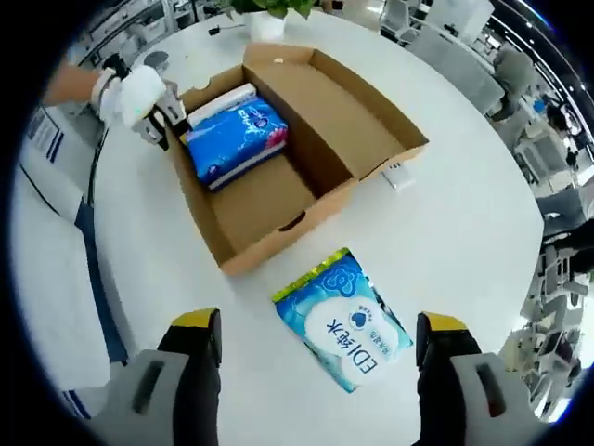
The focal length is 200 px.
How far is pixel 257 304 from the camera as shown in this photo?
214 mm

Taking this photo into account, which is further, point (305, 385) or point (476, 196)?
point (476, 196)

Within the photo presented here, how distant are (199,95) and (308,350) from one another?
0.404m

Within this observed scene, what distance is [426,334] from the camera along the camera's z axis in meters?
0.068

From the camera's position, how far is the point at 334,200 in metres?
0.194

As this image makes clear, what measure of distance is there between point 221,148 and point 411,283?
30.1 cm

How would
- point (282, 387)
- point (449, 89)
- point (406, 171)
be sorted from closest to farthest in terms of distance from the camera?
point (282, 387) < point (406, 171) < point (449, 89)

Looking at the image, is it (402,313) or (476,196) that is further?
(476,196)

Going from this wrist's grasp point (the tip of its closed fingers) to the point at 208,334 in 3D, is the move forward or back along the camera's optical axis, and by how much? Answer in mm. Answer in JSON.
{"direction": "back", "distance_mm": 56}

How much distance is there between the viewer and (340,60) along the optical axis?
0.339m

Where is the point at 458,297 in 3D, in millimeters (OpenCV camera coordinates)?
(234, 112, 227)

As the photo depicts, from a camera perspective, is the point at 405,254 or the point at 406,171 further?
the point at 406,171

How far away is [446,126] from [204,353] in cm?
50.9

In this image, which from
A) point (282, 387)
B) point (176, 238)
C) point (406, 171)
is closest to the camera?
point (282, 387)

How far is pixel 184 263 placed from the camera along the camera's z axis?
8.60 inches

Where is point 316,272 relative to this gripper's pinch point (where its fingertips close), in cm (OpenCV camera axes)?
(-0.4, -0.2, 9.2)

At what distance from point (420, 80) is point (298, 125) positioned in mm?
441

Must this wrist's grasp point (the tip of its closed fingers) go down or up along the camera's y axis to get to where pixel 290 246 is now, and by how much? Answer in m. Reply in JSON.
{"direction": "up", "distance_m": 0.031}

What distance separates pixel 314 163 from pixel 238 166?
0.096m

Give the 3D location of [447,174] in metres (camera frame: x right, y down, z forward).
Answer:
(0.248, -0.093, 0.278)

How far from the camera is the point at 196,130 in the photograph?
0.216m

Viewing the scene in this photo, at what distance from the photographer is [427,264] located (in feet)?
0.779

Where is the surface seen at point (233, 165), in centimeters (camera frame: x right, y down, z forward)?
(-9.4, -7.5, 22.2)

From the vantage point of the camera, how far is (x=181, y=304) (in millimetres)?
205

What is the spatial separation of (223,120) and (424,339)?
0.302m

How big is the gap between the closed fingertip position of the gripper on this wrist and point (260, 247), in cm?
8.3

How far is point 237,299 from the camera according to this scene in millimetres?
214
